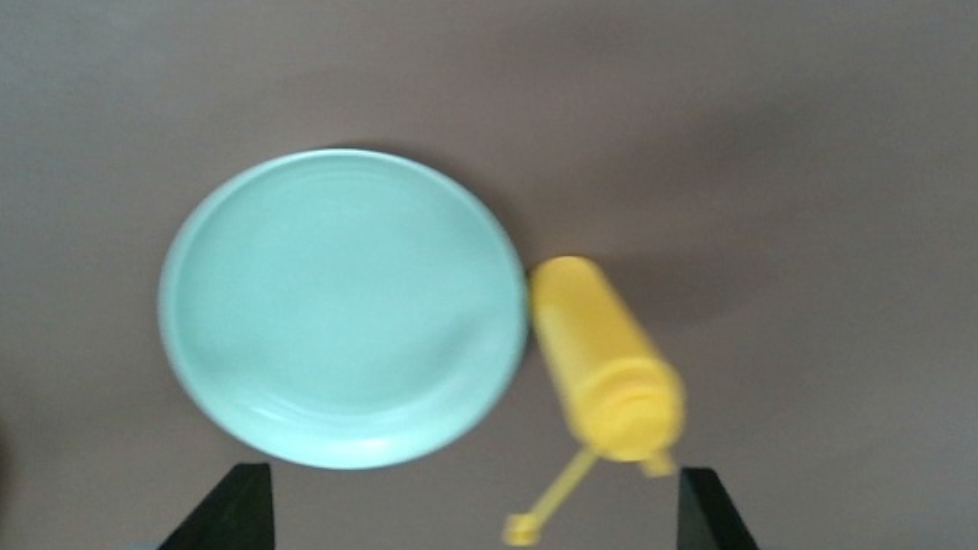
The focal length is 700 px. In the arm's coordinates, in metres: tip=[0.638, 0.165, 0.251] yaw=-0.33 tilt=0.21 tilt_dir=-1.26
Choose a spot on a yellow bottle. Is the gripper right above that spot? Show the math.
Yellow bottle: at (606, 378)
Spot straight below the gripper: (451, 218)
Error right in the picture: about 0.061 m
Error up in the picture: about -0.043 m
Picture right, in the arm's axes = (cos(yaw), sin(yaw)) = (cos(-0.33), sin(-0.33)) = (0.946, -0.324)
Picture up, in the arm's axes = (-sin(yaw), cos(yaw)) = (0.324, 0.946)
Move = error right * picture right + error up * picture up = 0.061 * (0.946, -0.324) + (-0.043) * (0.324, 0.946) = (0.044, -0.060) m
Goal = tip + move = (0.638, 0.165) + (0.044, -0.060) = (0.682, 0.105) m
Distance to move = sqrt(0.044^2 + (-0.060)^2) = 0.074 m
Lined up (within 0.02 m)? 0.074 >= 0.02, so no
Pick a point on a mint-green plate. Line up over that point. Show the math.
Mint-green plate: at (341, 307)
Spot straight below the gripper: (451, 218)
Error right in the picture: about -0.067 m
Error up in the picture: about -0.055 m
Picture right, in the arm's axes = (cos(yaw), sin(yaw)) = (cos(-0.33), sin(-0.33)) = (0.946, -0.324)
Picture up, in the arm's axes = (-sin(yaw), cos(yaw)) = (0.324, 0.946)
Move = error right * picture right + error up * picture up = -0.067 * (0.946, -0.324) + (-0.055) * (0.324, 0.946) = (-0.081, -0.030) m
Goal = tip + move = (0.638, 0.165) + (-0.081, -0.030) = (0.557, 0.135) m
Distance to move = sqrt((-0.081)^2 + (-0.030)^2) = 0.086 m
Already lined up (within 0.02 m)? 0.086 >= 0.02, so no
